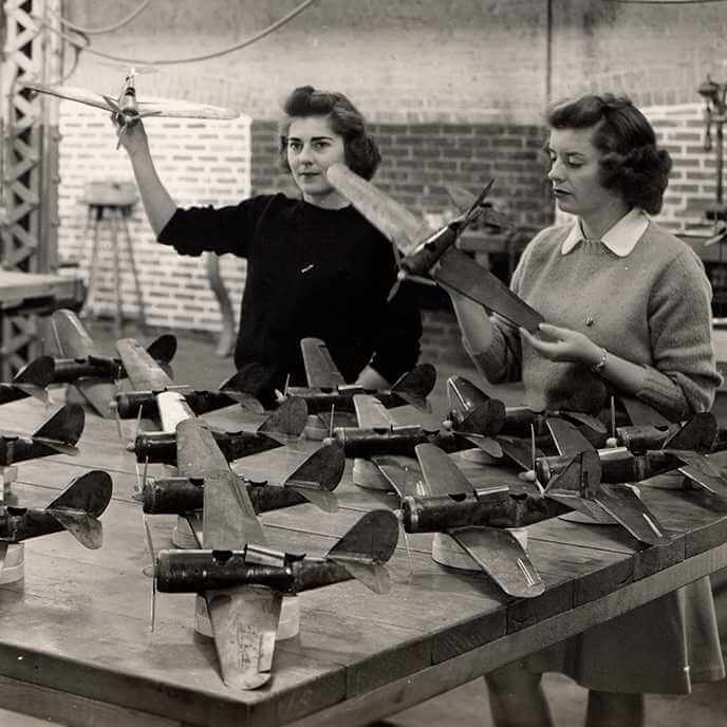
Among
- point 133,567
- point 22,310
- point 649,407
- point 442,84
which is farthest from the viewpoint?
point 442,84

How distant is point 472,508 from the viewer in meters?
2.64

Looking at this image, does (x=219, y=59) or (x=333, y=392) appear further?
(x=219, y=59)

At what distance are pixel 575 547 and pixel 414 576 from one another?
1.27 feet

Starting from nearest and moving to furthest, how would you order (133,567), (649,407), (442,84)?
(133,567), (649,407), (442,84)

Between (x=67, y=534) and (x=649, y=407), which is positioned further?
(x=649, y=407)

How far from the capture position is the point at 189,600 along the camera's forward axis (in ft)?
8.15

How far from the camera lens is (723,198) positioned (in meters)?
9.10

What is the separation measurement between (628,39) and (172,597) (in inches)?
298

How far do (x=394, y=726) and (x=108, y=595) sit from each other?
540 mm

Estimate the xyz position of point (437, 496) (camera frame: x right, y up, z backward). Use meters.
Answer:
(0.13, -0.24, -2.65)

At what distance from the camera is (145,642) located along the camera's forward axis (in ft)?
7.45

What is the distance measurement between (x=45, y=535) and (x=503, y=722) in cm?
107

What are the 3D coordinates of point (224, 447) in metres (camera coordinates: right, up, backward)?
(-0.29, -0.18, -3.13)

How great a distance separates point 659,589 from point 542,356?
100 cm

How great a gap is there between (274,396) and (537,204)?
592cm

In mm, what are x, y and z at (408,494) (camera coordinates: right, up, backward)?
(92, -266, -3029)

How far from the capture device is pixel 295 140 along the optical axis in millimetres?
4297

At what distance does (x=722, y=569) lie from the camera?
3.13 meters

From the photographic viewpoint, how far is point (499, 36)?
988 centimetres

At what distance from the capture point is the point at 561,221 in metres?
9.59

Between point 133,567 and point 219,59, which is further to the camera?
point 219,59

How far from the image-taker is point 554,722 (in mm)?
3215
